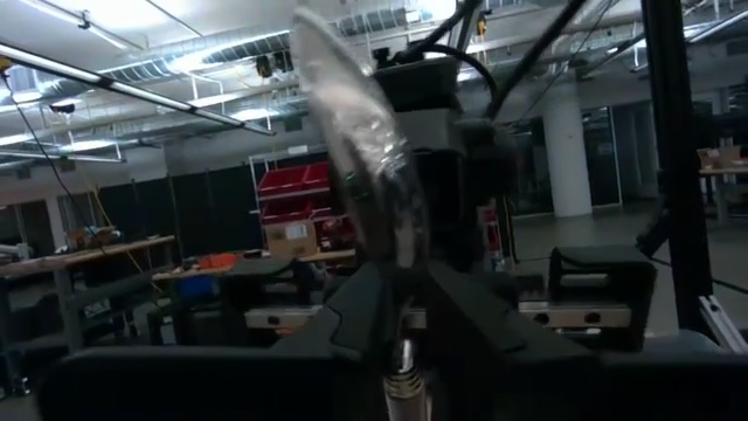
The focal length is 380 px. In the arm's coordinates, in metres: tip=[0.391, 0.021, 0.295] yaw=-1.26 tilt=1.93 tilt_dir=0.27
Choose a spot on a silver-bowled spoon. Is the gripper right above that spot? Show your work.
Silver-bowled spoon: pixel (362, 152)
Spot straight below the gripper: (411, 279)
Offset right in the picture ≈ -0.010 m
Offset up in the picture ≈ -0.011 m, after correcting for the viewing angle (in raw pixels, the point is above the landing spot)
Picture right, in the arm's axes = (cos(yaw), sin(yaw)) = (cos(-1.26), sin(-1.26)) = (0.306, -0.952)
Picture up, in the arm's axes = (-sin(yaw), cos(yaw)) = (0.952, 0.306)
Move = offset right · picture right + offset up · picture up = -0.010 · (0.306, -0.952) + (-0.011) · (0.952, 0.306) = (-0.014, 0.006) m
New position = tip + move = (0.391, 0.021) + (-0.014, 0.006) = (0.377, 0.027) m
Length of the move = √((-0.014)² + 0.006²) = 0.015 m
Lined up (within 0.02 m)? 0.015 < 0.02, so yes
